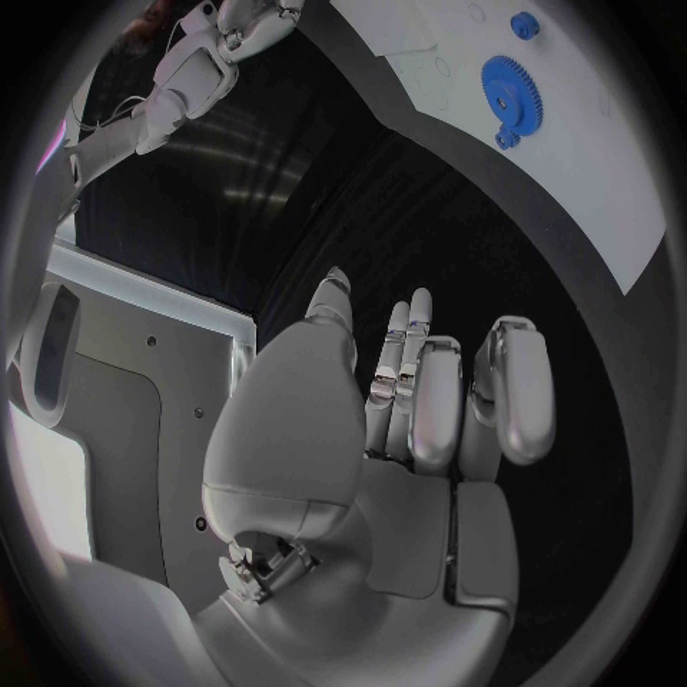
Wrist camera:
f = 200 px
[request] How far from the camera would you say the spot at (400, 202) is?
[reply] Roughly 20.9 inches from the viewpoint.
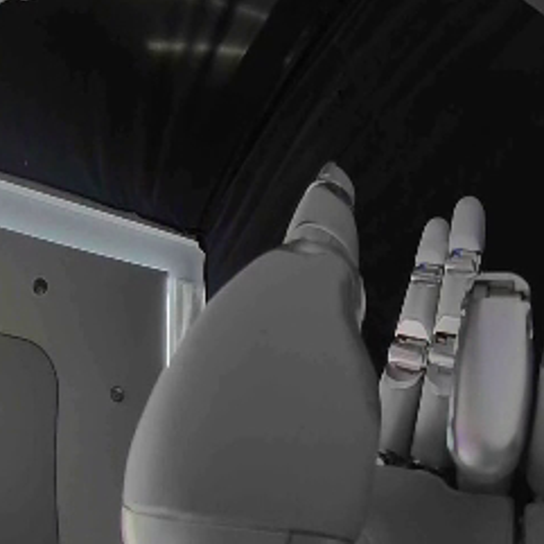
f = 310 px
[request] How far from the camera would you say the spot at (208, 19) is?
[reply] Roughly 34.2 inches from the viewpoint.
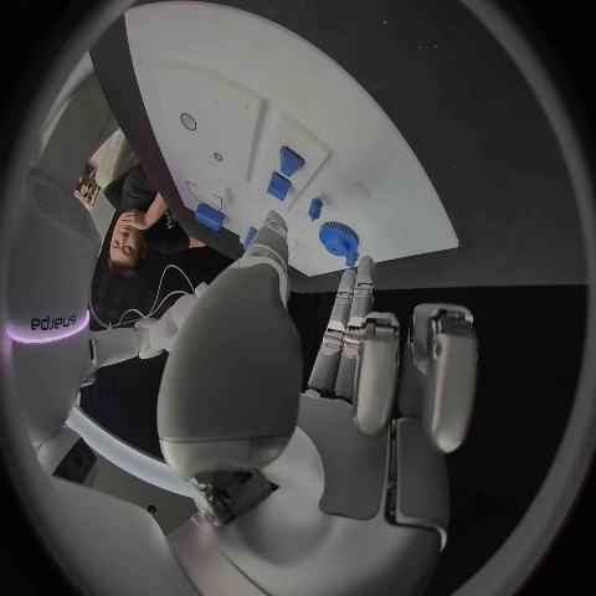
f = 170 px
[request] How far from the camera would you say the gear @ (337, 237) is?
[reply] Roughly 8.9 inches from the viewpoint.
